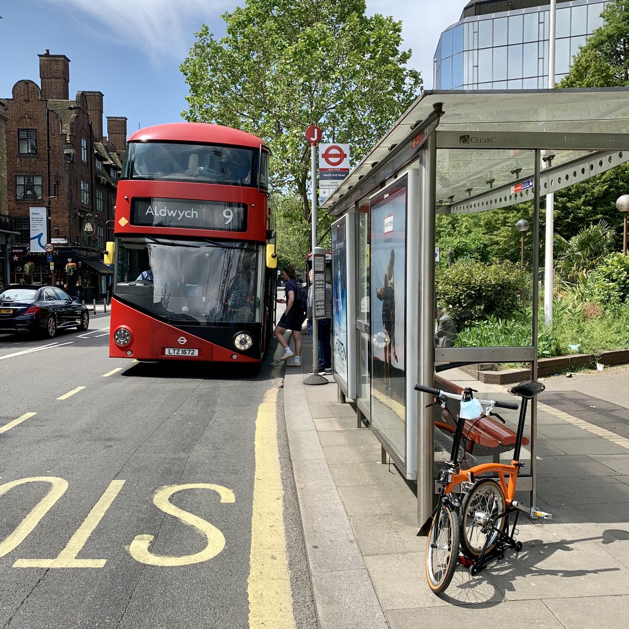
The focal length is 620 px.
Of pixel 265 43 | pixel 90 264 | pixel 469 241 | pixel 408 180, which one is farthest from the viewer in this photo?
pixel 90 264

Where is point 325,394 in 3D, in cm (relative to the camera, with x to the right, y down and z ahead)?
(16, 115, 881)

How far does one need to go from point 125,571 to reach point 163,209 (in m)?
7.57

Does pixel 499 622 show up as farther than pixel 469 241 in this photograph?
No

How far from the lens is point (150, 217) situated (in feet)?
34.0

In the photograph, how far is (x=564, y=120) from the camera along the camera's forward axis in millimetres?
3965

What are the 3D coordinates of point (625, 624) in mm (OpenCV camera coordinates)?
(1422, 1417, 2818)

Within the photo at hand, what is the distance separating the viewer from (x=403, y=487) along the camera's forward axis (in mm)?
4793

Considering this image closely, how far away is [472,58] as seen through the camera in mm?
50094

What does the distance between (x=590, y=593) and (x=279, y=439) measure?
410 cm

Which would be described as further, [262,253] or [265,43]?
[265,43]

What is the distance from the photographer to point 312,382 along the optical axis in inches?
384

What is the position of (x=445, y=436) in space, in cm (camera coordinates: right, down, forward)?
(106, 99, 498)

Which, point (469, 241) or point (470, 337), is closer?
point (470, 337)

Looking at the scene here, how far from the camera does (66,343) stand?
17.1 m

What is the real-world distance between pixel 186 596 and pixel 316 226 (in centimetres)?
731

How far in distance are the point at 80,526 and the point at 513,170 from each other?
435 centimetres

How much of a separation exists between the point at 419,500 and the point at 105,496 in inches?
99.0

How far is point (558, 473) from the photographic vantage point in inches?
200

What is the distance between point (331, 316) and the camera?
10.9m

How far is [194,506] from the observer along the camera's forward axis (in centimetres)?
471

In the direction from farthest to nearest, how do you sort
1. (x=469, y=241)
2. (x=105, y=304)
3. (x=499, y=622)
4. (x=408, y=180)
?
1. (x=105, y=304)
2. (x=469, y=241)
3. (x=408, y=180)
4. (x=499, y=622)

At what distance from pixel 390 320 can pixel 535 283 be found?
104 centimetres
